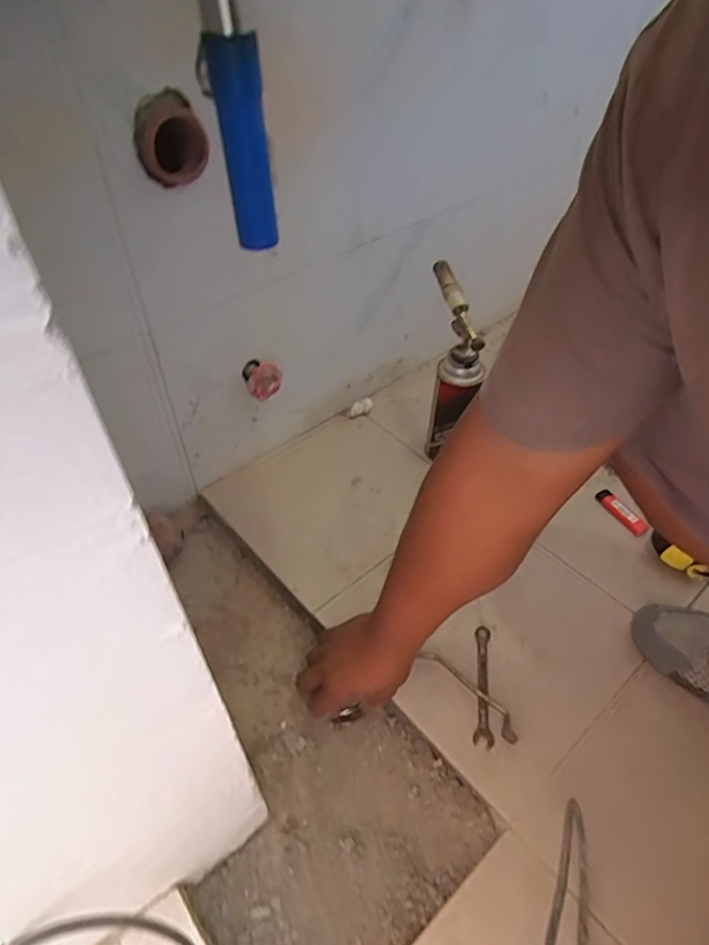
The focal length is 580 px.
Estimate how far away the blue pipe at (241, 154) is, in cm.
41.0
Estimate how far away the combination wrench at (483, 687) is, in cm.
64.4
